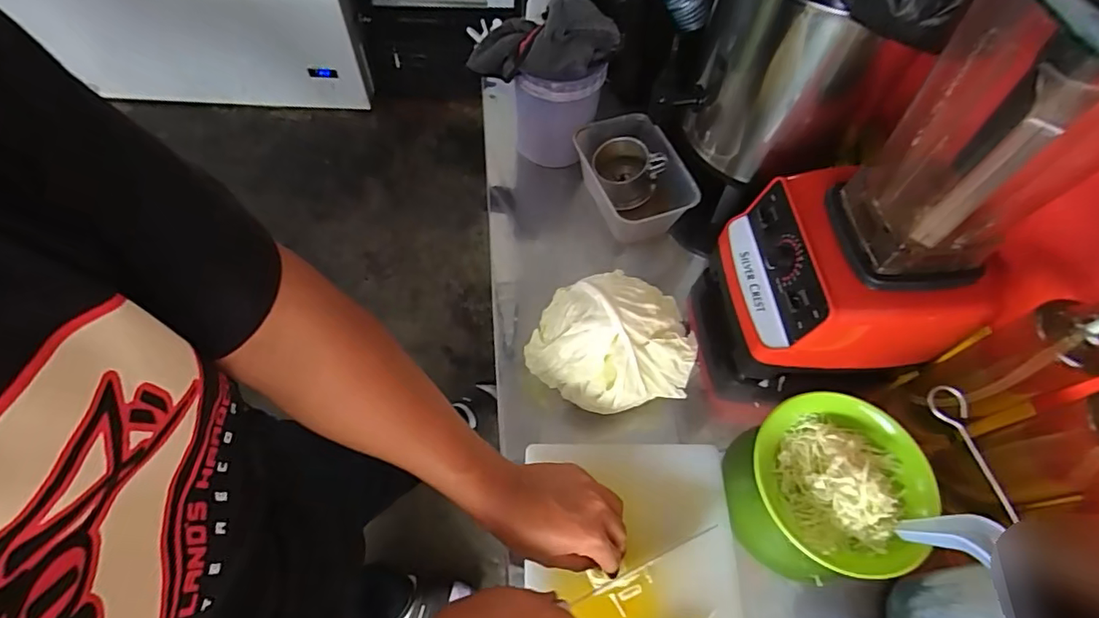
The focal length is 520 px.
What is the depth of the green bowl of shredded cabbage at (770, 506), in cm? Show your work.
Edges: (724, 490), (939, 490)
Actual size ≈ 21.3 cm
Apparent size = 939 − 724 = 215 px
Depth = focal length × actual size ÷ apparent size = 520 × 21.3 ÷ 215 = 51.5 cm
